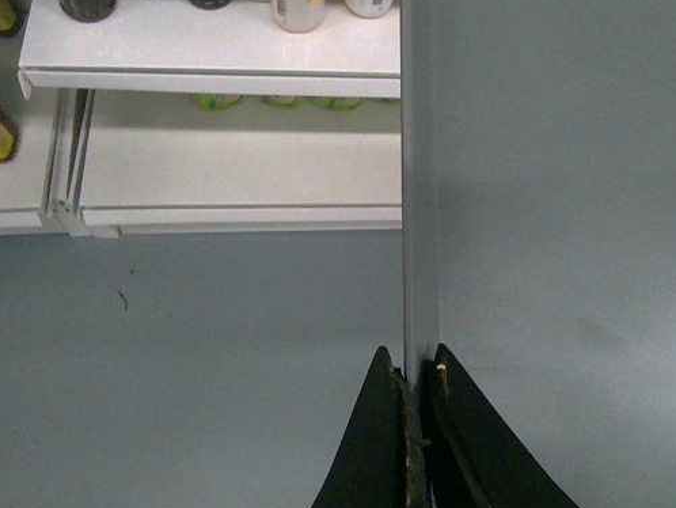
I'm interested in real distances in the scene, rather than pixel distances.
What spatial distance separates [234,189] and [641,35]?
2.618 feet

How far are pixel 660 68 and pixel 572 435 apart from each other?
8.2 cm

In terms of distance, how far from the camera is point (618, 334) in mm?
108

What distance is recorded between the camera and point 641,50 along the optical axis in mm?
120

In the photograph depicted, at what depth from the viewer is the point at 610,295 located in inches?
4.32

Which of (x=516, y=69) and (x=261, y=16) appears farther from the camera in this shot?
(x=261, y=16)

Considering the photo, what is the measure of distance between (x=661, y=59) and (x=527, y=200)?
1.85 inches

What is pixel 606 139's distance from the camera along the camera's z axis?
0.116 m

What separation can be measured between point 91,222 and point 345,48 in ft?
1.579

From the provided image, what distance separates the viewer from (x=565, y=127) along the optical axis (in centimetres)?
11.6

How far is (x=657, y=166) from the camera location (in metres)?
0.115

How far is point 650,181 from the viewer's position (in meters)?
0.115

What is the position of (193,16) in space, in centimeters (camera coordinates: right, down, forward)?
(-17.8, -29.4, 68.0)

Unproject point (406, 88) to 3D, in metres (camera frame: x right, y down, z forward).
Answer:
(0.015, -0.036, 0.120)

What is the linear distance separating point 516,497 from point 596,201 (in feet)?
0.234

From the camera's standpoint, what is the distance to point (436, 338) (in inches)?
3.88

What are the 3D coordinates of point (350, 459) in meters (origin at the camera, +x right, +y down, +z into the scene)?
(0.002, 0.026, 0.071)

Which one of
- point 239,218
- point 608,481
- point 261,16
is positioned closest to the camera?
point 608,481

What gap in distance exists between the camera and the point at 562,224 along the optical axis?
0.369 feet

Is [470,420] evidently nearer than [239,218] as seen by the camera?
Yes

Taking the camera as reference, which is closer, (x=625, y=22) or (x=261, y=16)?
(x=625, y=22)

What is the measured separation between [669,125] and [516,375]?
0.065 meters

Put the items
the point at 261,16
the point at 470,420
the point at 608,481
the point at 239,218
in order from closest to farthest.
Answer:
the point at 470,420 < the point at 608,481 < the point at 261,16 < the point at 239,218
